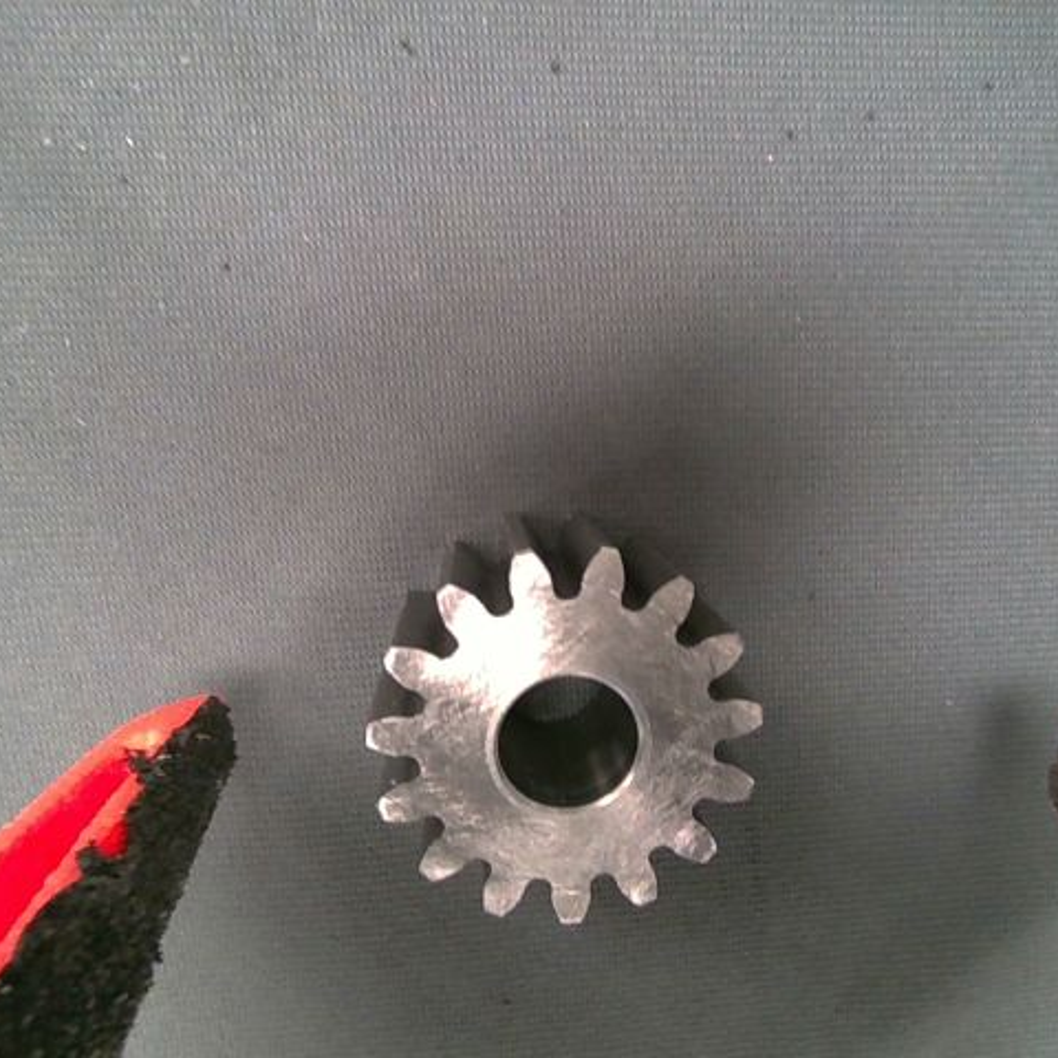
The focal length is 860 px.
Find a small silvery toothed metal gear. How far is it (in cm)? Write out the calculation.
Pixel: (543, 799)
Edges: (414, 646), (693, 807)
Apparent span = √((693 − 414)² + (807 − 646)²) = 322 px
Real span ≈ 3.3 cm
Depth = focal length × real span ÷ apparent span = 860 × 3.3 ÷ 322 = 8.8 cm
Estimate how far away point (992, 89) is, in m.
0.105
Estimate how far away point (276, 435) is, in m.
0.104
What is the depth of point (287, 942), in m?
0.117
